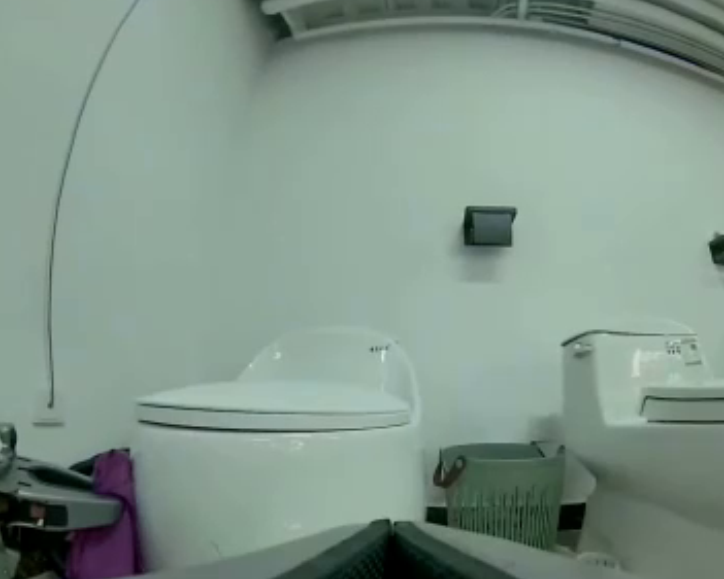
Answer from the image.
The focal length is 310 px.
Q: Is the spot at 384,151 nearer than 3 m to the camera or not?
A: yep
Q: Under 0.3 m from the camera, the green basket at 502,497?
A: nope
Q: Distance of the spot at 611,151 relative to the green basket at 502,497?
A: ~1.537 m
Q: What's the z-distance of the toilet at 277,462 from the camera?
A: ~0.238 m
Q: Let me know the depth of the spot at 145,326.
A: ~0.967 m
